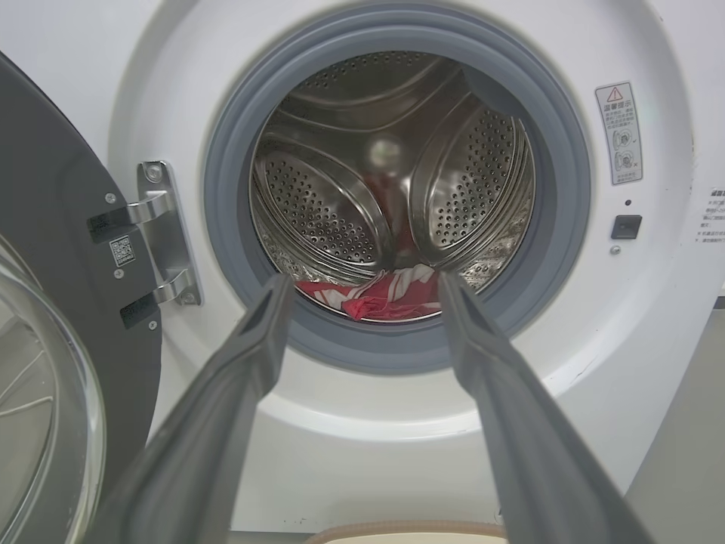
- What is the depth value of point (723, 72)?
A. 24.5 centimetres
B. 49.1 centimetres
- A.
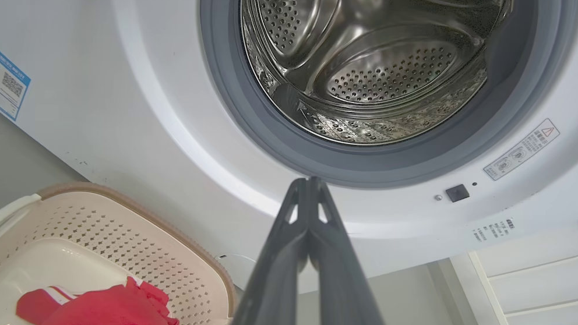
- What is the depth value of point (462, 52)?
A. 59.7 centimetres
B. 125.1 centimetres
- A.
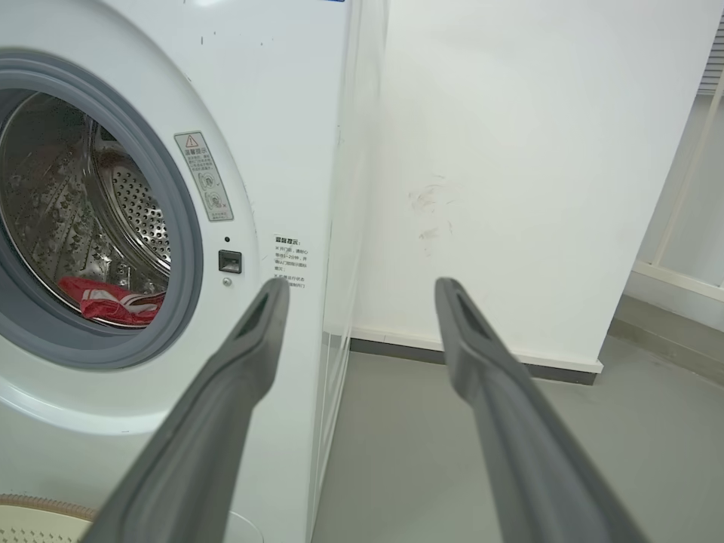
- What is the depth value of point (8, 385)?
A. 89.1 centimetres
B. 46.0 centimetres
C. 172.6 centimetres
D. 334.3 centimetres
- B.
